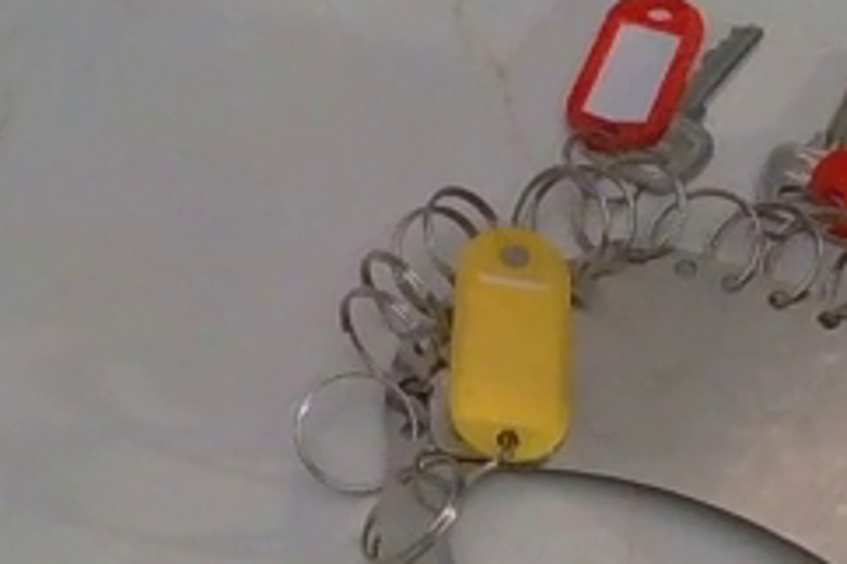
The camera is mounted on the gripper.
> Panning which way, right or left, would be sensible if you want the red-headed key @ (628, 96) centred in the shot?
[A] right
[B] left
[A] right
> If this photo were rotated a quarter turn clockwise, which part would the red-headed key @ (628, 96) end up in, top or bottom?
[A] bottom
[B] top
[A] bottom
